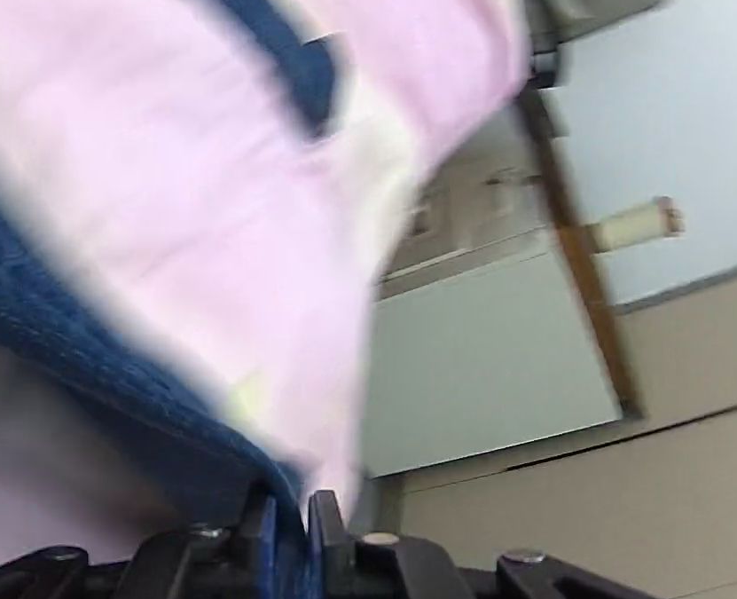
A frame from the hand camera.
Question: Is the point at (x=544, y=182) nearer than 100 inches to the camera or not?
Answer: yep

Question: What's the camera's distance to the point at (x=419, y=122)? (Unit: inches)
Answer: 31.7 inches

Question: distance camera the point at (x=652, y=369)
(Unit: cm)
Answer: 162.5 centimeters

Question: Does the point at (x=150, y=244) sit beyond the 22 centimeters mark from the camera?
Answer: yep

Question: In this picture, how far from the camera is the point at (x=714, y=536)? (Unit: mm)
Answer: 1173 millimeters

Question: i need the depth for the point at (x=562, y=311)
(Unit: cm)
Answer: 131.0 centimeters

